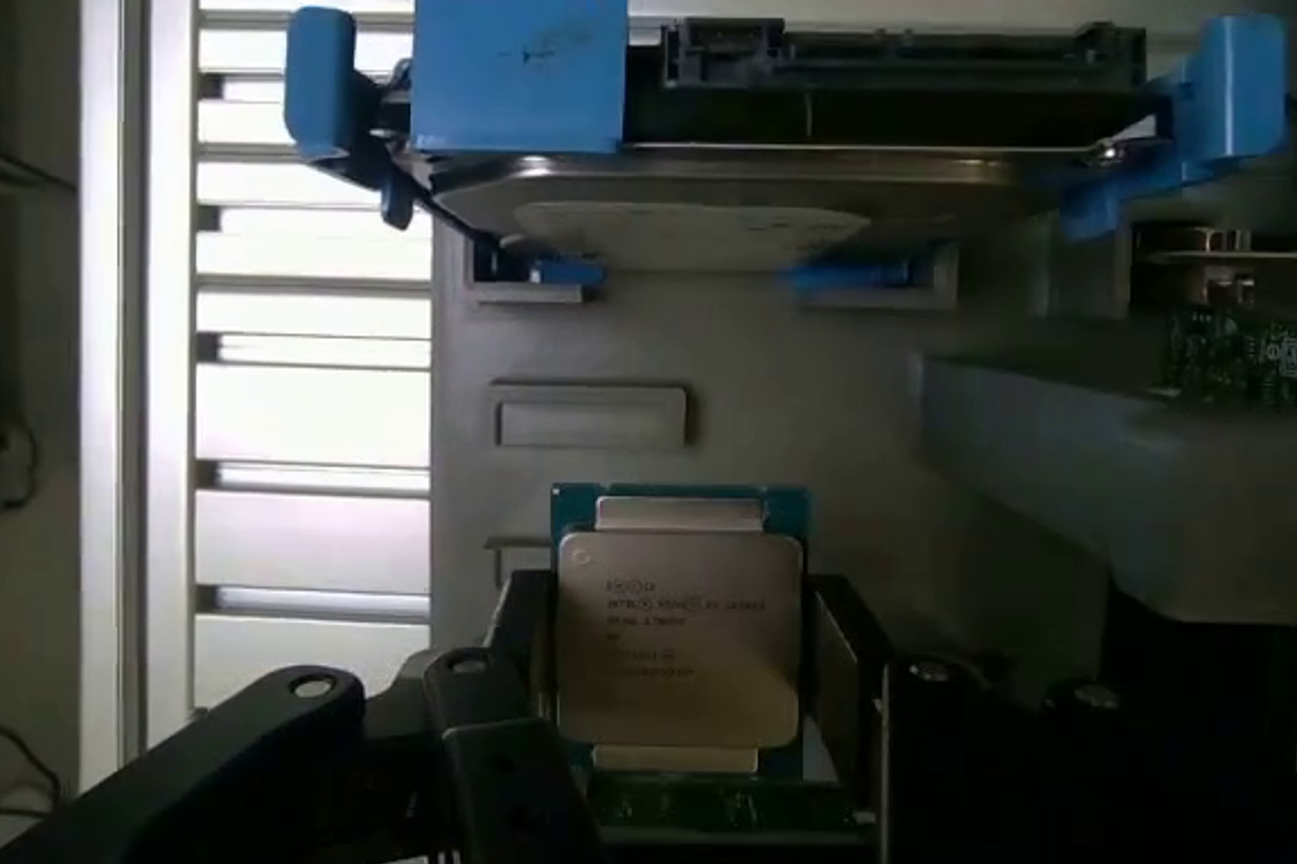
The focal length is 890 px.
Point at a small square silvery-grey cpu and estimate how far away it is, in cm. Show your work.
Location: (677, 626)
Endpoints: (675, 745), (680, 533)
Span in pixels = √((680 - 675)² + (745 - 533)²) = 212 px
Actual span ≈ 3.4 cm
Depth = focal length × actual span / span in pixels = 890 × 3.4 / 212 = 14.3 cm
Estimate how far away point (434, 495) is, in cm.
26.7
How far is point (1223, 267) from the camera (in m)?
0.201
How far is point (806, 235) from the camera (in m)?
0.174
